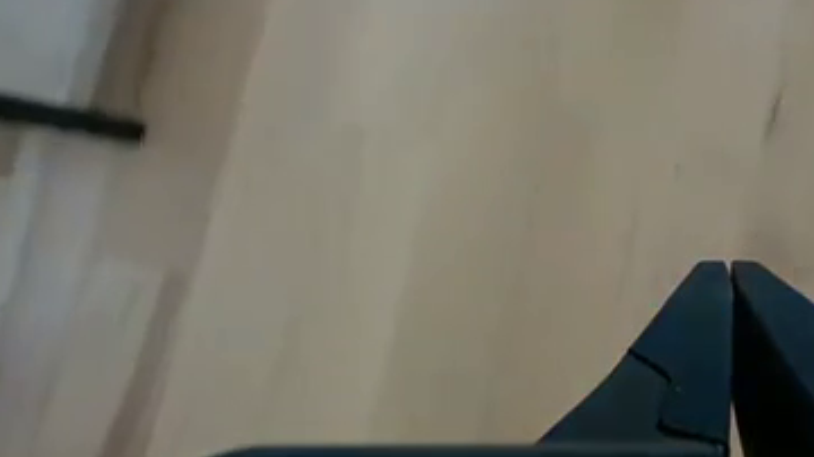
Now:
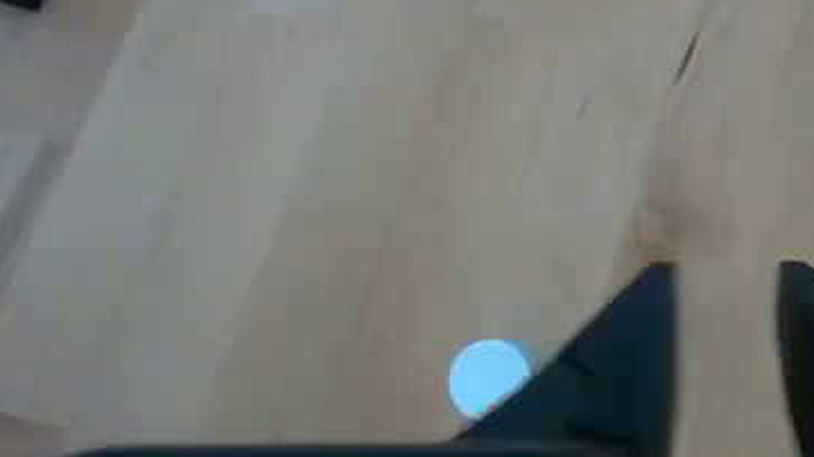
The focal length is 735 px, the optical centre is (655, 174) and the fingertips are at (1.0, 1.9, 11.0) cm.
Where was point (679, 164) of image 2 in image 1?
[778, 216]
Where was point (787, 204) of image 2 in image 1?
out of view
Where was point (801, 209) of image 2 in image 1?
out of view
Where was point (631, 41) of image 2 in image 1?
[714, 103]
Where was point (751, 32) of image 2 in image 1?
out of view
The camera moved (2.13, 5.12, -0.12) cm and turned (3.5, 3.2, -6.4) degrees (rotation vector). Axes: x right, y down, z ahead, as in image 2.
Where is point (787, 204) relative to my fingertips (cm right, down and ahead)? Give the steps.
In image 1: out of view, so can't triangulate
Depth ≈ 32.3 cm
Right of the camera = (x − centre x) × depth ÷ focal length = (787 − 655) × 32.3 ÷ 735 = 5.8 cm
Down from the camera = (y − centre y) × depth ÷ focal length = (204 − 174) × 32.3 ÷ 735 = 1.3 cm
Offset = (right, down, depth) − fingertips = (5.8, 1.3, 32.3) − (1.0, 1.9, 11.0) = (4.8, -0.6, 21.3) cm
Would the fingertips close on that exact spot? no
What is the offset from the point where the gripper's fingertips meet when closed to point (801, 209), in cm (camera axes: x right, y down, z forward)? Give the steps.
In image 1: out of view, so can't triangulate
Depth ≈ 32.3 cm
Right of the camera = (x − centre x) × depth ÷ focal length = (801 − 655) × 32.3 ÷ 735 = 6.4 cm
Down from the camera = (y − centre y) × depth ÷ focal length = (209 − 174) × 32.3 ÷ 735 = 1.5 cm
Offset = (right, down, depth) − fingertips = (6.4, 1.5, 32.3) − (1.0, 1.9, 11.0) = (5.4, -0.4, 21.3) cm
Would the fingertips close on that exact spot? no
